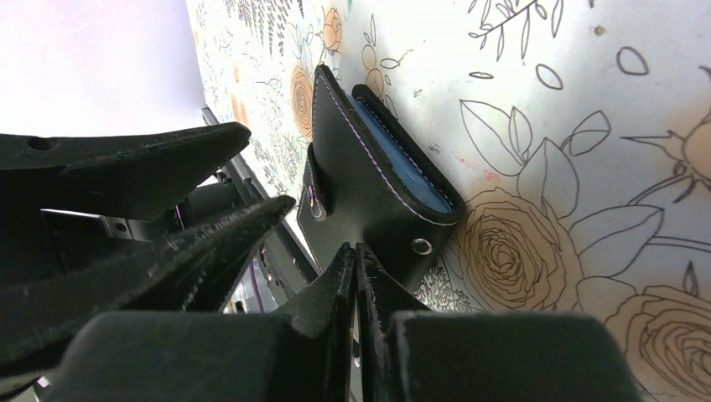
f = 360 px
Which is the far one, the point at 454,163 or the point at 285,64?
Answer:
From the camera's viewpoint, the farther of the point at 454,163 and the point at 285,64 is the point at 285,64.
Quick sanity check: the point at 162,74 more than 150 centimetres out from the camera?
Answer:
No
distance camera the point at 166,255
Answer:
The camera sees the point at 166,255 at a depth of 13 centimetres.
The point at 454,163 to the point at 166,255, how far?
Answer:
Measured point to point, the point at 454,163 and the point at 166,255 are 10 centimetres apart.
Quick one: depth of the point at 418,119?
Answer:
The point at 418,119 is at a depth of 12 centimetres.
